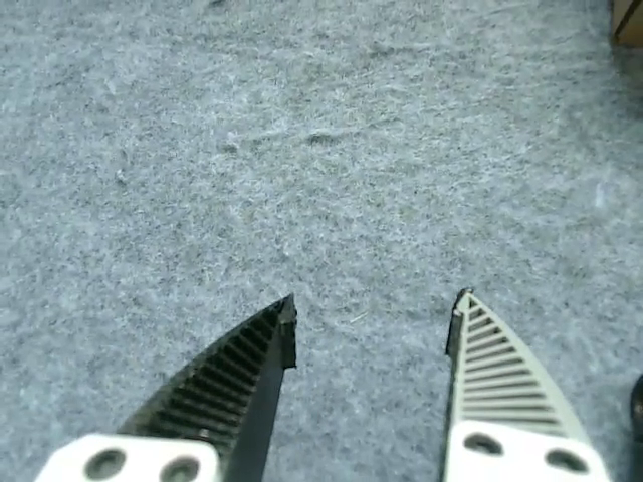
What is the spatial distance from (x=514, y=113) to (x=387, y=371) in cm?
9.8

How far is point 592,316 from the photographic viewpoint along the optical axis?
0.450ft

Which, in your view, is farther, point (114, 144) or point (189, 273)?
point (114, 144)

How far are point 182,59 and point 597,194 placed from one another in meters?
0.17

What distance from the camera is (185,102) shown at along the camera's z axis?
0.18m

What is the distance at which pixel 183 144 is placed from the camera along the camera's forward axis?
179mm

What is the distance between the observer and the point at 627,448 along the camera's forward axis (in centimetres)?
12.7

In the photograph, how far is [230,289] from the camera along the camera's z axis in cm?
16.0

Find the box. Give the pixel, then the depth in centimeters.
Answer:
[629,20], 14.5 centimeters

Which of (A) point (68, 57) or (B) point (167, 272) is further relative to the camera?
(A) point (68, 57)

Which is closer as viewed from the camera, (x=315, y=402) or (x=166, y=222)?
(x=315, y=402)

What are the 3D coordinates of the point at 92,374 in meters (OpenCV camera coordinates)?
(-0.081, 0.047, 0.162)

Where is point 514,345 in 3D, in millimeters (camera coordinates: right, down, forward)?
(40, 22, 94)

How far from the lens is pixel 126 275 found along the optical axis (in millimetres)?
169

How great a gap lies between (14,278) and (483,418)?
179 millimetres

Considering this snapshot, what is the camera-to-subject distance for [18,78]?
20.5 cm

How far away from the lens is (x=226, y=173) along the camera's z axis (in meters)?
0.17

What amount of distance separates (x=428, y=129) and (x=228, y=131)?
0.249ft
